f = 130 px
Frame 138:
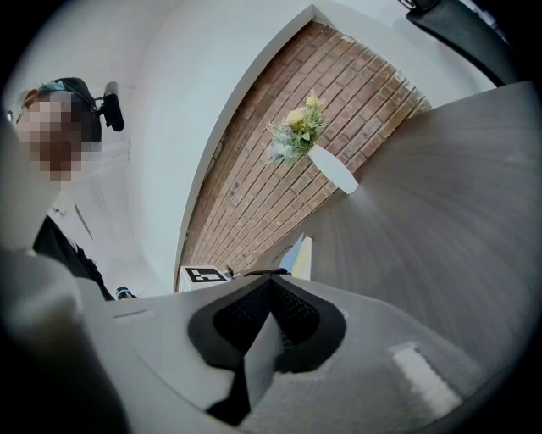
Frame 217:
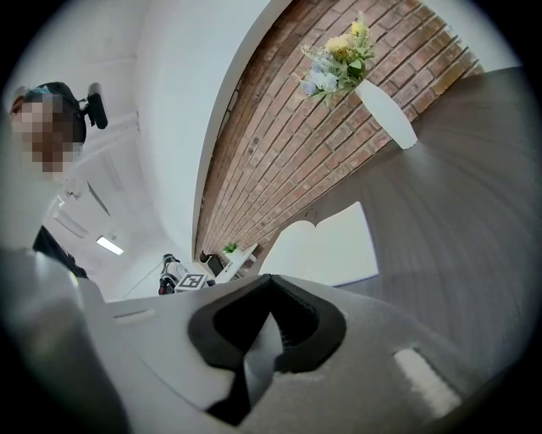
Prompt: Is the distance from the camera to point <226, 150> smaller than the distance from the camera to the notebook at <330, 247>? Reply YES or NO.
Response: NO

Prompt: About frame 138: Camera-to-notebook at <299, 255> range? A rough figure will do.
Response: approx. 40 cm

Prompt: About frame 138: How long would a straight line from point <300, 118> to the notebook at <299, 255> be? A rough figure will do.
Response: approx. 45 cm

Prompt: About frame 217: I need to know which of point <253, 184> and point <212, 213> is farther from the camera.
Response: point <212, 213>

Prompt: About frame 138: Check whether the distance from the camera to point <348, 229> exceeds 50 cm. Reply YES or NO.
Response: NO

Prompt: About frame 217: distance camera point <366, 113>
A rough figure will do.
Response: approx. 34 cm

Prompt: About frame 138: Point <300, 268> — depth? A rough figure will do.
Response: approx. 33 cm

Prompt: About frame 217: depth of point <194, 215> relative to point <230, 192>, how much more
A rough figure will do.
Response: approx. 33 cm

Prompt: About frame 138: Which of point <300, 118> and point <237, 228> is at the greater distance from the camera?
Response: point <237, 228>

